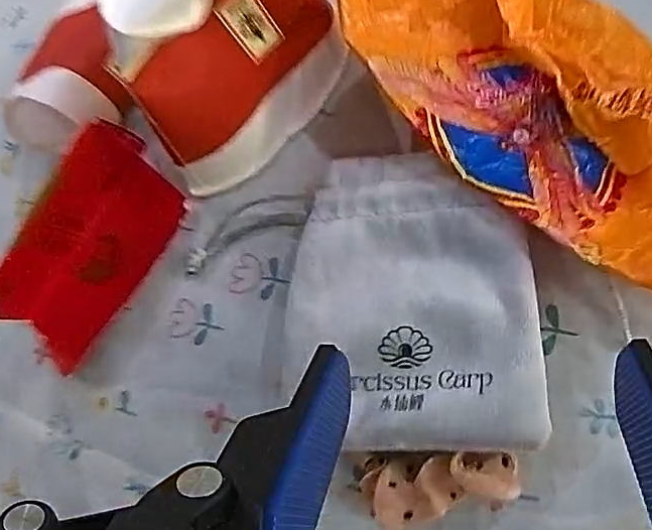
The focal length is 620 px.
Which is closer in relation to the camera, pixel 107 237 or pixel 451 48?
pixel 451 48

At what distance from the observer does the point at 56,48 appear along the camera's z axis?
256mm

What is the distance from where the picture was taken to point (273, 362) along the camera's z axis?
21.1 cm

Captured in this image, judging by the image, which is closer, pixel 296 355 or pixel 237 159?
pixel 296 355

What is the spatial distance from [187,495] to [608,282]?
143 millimetres

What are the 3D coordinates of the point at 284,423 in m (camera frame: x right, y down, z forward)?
(-0.008, 0.027, 0.104)

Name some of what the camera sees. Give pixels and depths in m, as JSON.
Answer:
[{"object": "grey pouch", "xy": [417, 285], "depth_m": 0.182}, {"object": "orange bag", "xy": [559, 124], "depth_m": 0.188}]

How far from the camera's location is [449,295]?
17.7cm

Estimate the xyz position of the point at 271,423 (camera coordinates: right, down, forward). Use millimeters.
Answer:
(-10, 27, 105)

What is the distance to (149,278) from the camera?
9.52 inches

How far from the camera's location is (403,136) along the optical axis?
0.719ft

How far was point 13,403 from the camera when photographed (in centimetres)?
25.2

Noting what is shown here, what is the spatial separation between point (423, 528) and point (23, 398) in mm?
180

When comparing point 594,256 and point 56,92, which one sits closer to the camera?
point 594,256

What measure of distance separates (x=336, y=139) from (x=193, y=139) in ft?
0.174

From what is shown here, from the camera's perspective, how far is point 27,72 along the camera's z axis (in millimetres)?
258

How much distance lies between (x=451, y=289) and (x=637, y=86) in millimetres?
88

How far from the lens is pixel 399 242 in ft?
0.620
